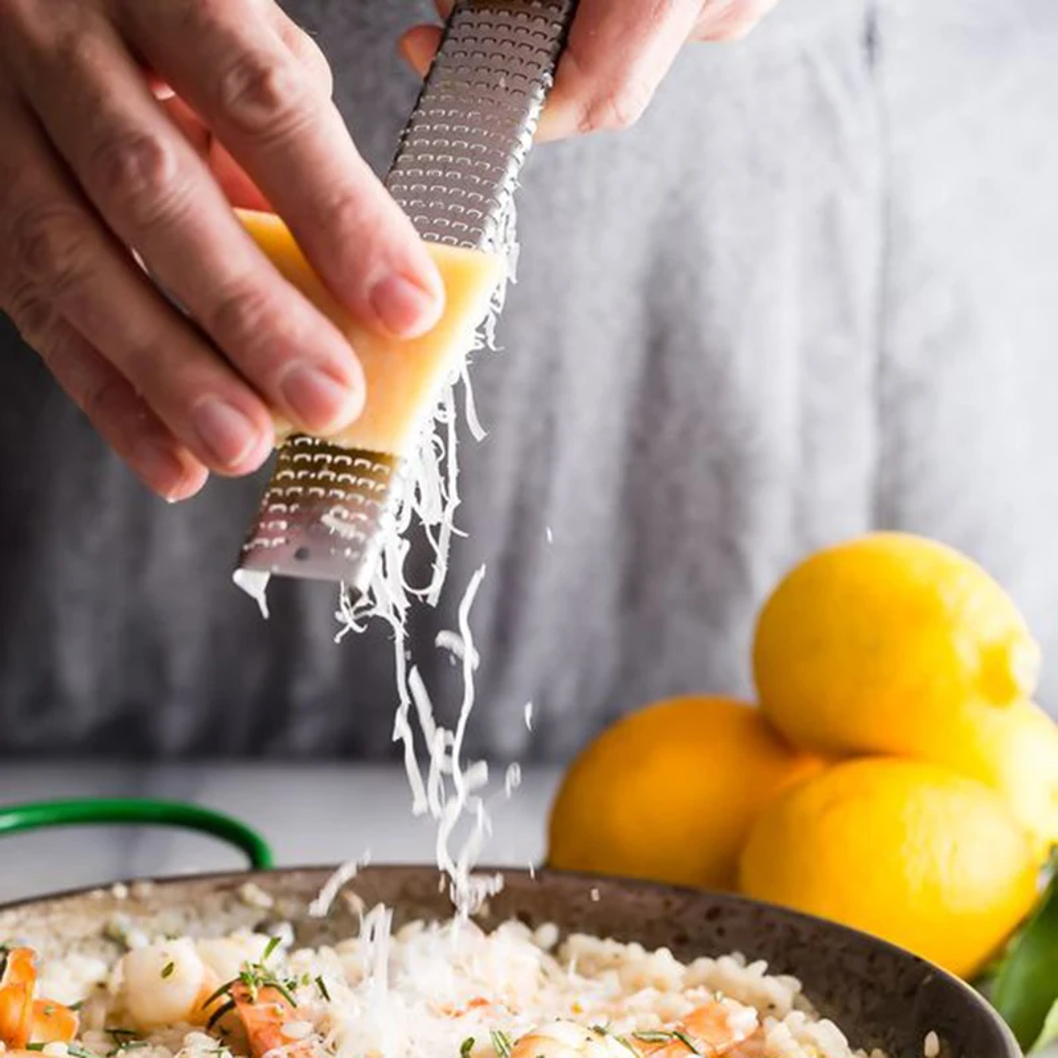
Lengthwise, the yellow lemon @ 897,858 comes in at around 0.080 m.
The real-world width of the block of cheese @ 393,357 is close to 0.059 m.
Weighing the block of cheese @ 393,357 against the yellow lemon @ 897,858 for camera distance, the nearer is the block of cheese.
